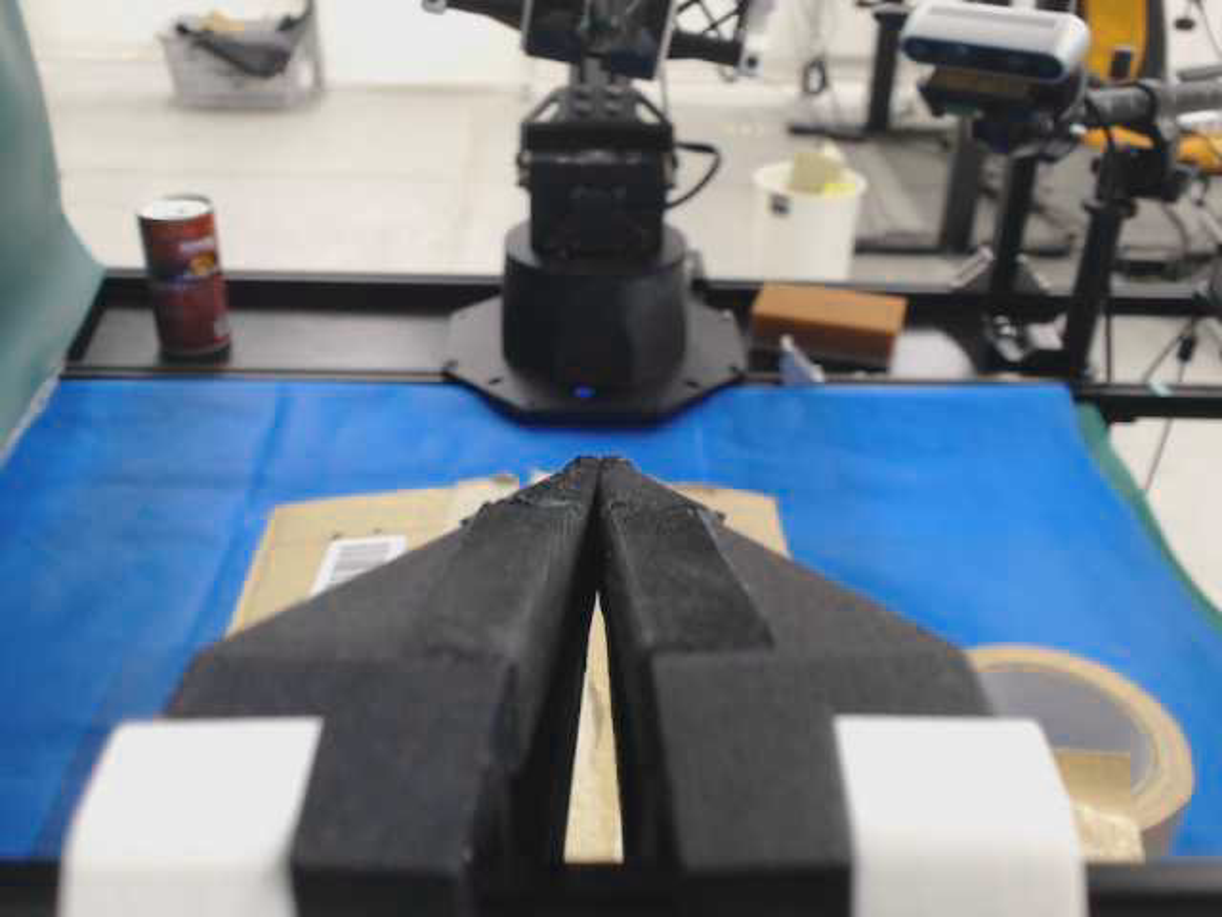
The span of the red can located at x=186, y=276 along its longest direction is 11.3cm.
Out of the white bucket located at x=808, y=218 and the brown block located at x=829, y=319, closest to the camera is the brown block.
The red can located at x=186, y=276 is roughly 4.9cm across.
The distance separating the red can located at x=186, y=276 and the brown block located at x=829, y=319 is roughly 44.1cm.
